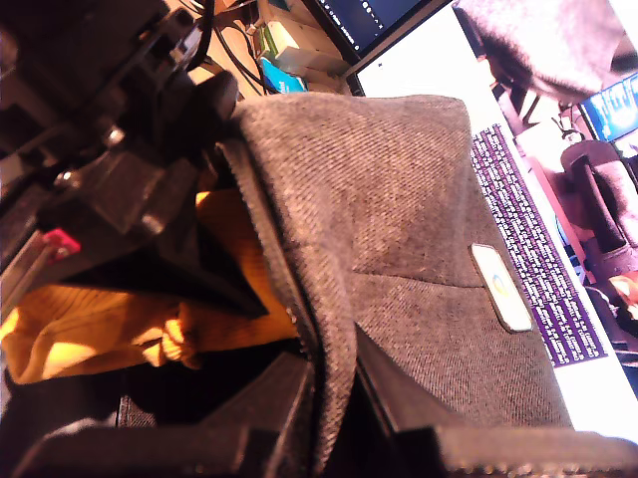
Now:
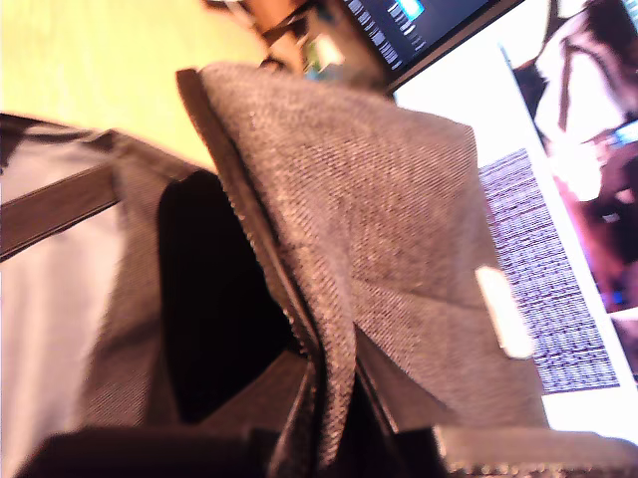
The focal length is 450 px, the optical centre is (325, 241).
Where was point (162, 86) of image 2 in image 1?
hidden
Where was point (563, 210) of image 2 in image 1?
[538, 185]
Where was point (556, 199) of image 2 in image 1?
[531, 174]
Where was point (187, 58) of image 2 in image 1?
hidden
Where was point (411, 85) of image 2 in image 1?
[373, 68]
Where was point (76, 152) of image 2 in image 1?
hidden
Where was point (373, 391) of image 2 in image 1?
on the gripper
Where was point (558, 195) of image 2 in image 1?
[532, 170]
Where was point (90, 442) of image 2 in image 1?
on the gripper
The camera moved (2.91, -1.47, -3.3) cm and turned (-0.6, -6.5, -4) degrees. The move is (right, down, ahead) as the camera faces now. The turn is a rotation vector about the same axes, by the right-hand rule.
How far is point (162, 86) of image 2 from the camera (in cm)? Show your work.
In image 1: hidden, so can't triangulate
Estimated depth ≈ 52.4 cm
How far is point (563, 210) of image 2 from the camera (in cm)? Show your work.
In image 1: (538, 185)
Lens distortion: small
Without the rotation = (538, 185) rotated by (0.6, 6.5, 4) degrees = (609, 194)
Disparity in x = 609 − 563 = 46 px
Pixels from centre = 609 − 325 = 284 px
Depth = (focal length × move right − pixels from centre × move ahead) / disparity = (450 × 2.91 − 284 × (-3.3)) / 46 = (1309.5 − (-937.2)) / 46 = 2246.7 / 46 = 48.8 cm
